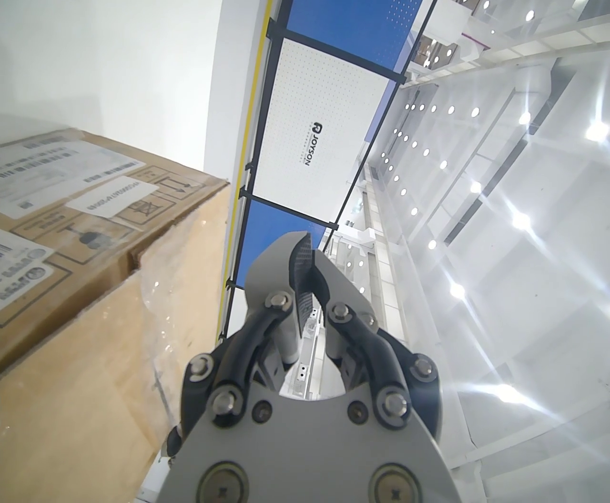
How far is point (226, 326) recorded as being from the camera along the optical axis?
3769mm

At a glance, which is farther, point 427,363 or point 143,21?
point 143,21

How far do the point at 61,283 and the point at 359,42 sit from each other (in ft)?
7.753

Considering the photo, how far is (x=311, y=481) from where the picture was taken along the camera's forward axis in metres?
0.045

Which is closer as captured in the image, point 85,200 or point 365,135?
point 85,200

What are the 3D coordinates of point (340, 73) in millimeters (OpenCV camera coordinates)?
(239, -1475, 1836)

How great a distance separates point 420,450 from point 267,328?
54 millimetres

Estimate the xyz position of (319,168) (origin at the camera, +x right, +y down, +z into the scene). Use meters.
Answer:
(0.075, -0.825, 2.271)

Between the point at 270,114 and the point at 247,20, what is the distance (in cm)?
71.3

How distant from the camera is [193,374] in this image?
0.066 meters

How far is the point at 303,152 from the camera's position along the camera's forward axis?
221.4cm

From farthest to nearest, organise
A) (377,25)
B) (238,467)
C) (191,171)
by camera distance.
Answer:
(377,25), (191,171), (238,467)

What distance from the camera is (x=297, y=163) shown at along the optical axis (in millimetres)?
2276

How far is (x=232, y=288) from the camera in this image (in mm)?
3360

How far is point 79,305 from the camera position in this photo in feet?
0.319

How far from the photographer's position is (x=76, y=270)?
0.099 metres

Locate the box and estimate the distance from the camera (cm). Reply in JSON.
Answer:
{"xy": [86, 267], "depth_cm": 10.2}

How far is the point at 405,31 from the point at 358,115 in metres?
0.677
